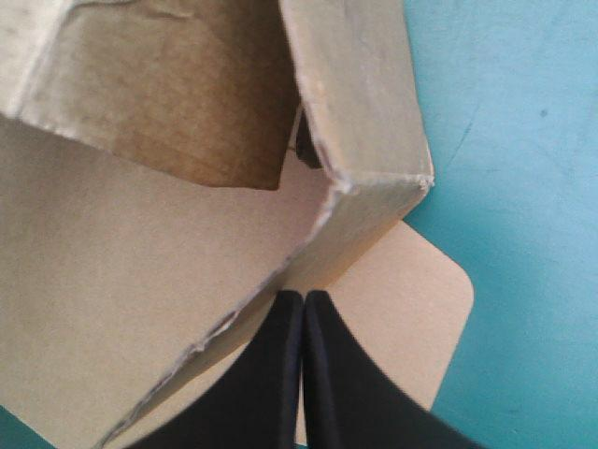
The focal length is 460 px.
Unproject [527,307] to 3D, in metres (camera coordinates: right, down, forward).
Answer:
(0.120, 0.055, 0.243)

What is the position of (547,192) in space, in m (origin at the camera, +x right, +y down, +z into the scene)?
(0.128, -0.005, 0.240)

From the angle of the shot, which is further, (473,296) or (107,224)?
(107,224)

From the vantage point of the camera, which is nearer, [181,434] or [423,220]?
[181,434]

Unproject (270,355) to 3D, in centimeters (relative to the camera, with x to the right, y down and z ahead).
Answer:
(-0.5, 2.8, 8.6)

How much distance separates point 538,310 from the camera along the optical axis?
241mm

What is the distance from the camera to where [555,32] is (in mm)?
238

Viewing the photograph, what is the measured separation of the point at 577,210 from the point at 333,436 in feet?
0.731

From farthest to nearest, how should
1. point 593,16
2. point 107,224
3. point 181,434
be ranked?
1. point 107,224
2. point 593,16
3. point 181,434

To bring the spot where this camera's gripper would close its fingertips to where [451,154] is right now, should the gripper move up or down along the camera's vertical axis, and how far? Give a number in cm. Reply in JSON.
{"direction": "up", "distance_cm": 5.8}

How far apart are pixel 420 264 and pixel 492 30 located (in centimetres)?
13.1

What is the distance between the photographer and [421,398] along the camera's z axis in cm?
26.1

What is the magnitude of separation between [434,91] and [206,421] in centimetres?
23.1

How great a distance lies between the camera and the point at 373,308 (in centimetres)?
26.9

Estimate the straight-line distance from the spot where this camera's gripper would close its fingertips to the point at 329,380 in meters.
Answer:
0.044

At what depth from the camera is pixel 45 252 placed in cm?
35.2

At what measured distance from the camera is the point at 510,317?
246 mm

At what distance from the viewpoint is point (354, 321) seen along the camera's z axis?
27.3cm

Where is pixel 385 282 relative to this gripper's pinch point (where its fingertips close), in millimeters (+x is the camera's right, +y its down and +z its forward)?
(49, 14, 145)

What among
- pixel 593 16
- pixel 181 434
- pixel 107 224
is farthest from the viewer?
pixel 107 224

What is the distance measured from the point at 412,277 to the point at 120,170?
211 mm

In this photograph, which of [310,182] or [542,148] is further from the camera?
[310,182]

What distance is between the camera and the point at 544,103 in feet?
0.786

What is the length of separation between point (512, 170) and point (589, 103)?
0.048 metres

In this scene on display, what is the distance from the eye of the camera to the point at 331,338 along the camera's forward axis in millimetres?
93

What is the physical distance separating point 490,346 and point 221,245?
0.169m

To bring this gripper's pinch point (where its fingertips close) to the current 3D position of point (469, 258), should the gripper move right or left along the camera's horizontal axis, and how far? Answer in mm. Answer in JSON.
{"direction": "right", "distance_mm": 92}
